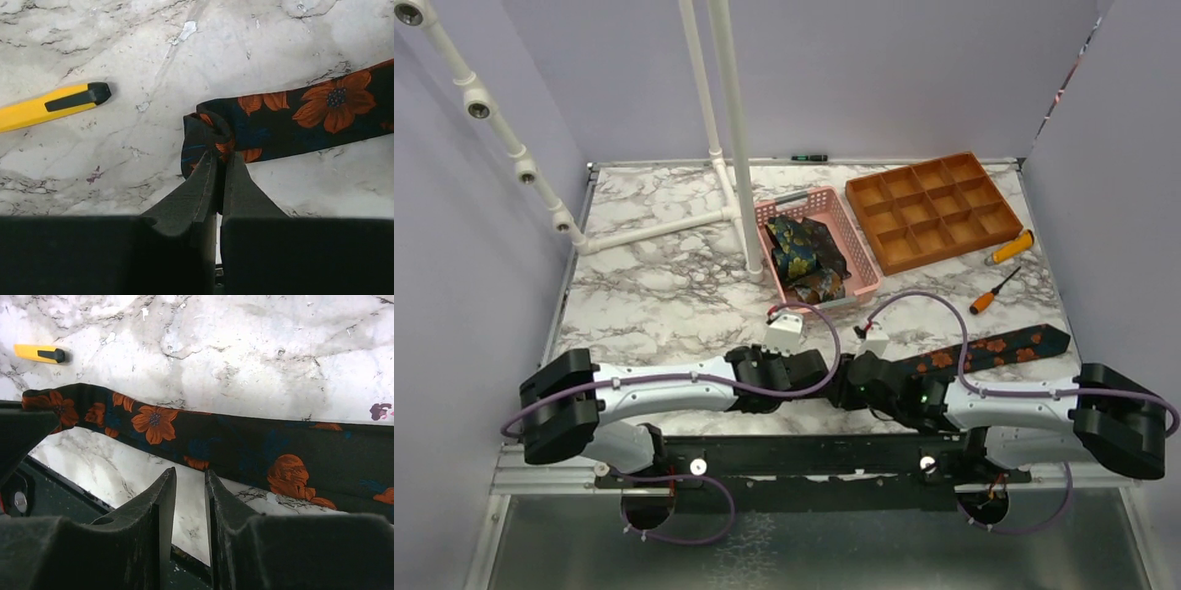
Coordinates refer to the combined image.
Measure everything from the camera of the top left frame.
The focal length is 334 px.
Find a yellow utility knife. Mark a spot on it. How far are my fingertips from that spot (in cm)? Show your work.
Where the fingertips would meet: pixel (224, 159), depth ≈ 14.9 cm
Yellow utility knife: pixel (38, 106), depth ≈ 19.7 cm
Ahead = object depth - fingertip depth = 19.7 - 14.9 = 4.8 cm
Right of the fingertips ≈ -11.3 cm
Down from the fingertips ≈ -2.6 cm
Distance = sqrt(ahead^2 + right^2 + down^2) = sqrt(4.8^2 + (-11.3)^2 + (-2.6)^2) = 12.5 cm
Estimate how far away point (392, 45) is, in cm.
18.6
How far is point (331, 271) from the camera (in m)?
0.030
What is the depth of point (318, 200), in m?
0.209
